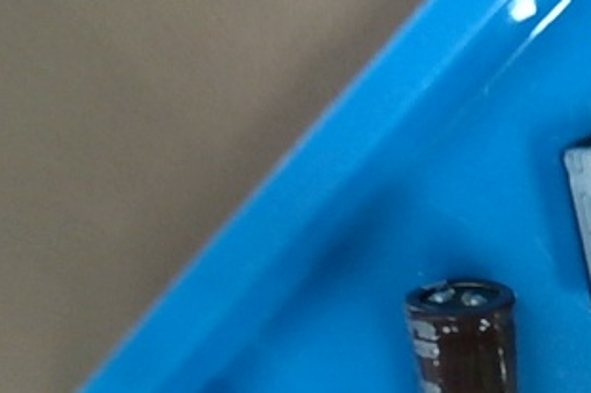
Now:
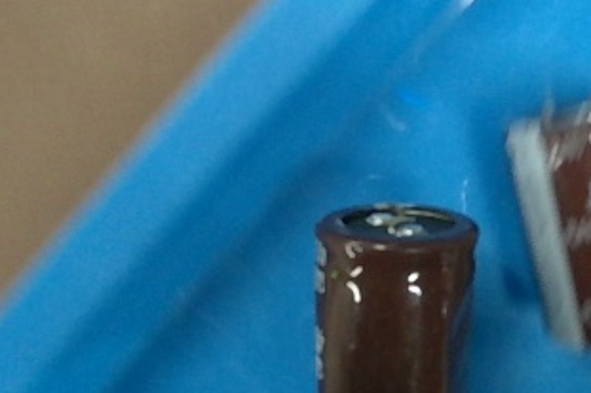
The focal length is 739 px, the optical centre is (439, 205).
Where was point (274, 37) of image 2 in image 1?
[387, 80]
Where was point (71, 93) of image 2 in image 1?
[198, 117]
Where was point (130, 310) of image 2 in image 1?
[259, 295]
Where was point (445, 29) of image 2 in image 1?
[510, 63]
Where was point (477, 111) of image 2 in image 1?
[536, 129]
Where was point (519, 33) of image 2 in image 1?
[571, 66]
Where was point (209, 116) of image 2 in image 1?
[334, 142]
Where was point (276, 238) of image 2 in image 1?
[369, 235]
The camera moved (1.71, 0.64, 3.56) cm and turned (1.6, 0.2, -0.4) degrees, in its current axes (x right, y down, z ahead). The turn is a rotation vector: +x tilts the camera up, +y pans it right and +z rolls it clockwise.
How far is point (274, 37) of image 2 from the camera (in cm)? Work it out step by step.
Match in image 1: (387, 80)
Lens distortion: small
Corrected for the turn = (387, 80) rotated by (-1.6, -0.2, 0.4) degrees = (385, 101)
Parallax in x = 385 − 274 = 111 px
Pixels from centre = 385 − 439 = -54 px
Depth = (focal length × move right − pixels from centre × move ahead) ÷ parallax = (739 × 1.71 − (-54) × 3.56) ÷ 111 = (1263.69 − (-192.24)) ÷ 111 = 1455.93 ÷ 111 = 13.1 cm
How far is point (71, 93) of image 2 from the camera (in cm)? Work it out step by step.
Match in image 1: (198, 117)
Lens distortion: small
Corrected for the turn = (198, 117) rotated by (-1.6, -0.2, 0.4) degrees = (196, 136)
Parallax in x = 196 − 71 = 125 px
Pixels from centre = 196 − 439 = -243 px
Depth = (focal length × move right − pixels from centre × move ahead) ÷ parallax = (739 × 1.71 − (-243) × 3.56) ÷ 125 = (1263.69 − (-865.08)) ÷ 125 = 2128.77 ÷ 125 = 17.0 cm
